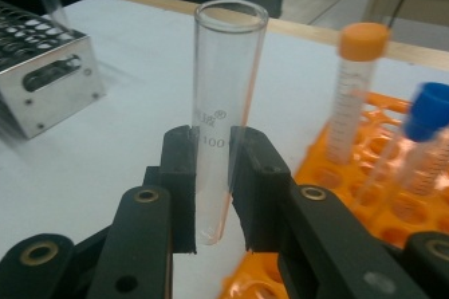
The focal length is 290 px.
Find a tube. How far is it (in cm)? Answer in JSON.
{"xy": [363, 39], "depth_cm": 13.3}
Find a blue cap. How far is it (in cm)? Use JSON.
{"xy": [441, 99], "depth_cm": 10.8}
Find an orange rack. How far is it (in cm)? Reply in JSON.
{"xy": [441, 211], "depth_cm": 15.8}
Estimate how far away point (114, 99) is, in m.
0.343
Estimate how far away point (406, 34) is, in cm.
133.2
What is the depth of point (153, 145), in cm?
28.4
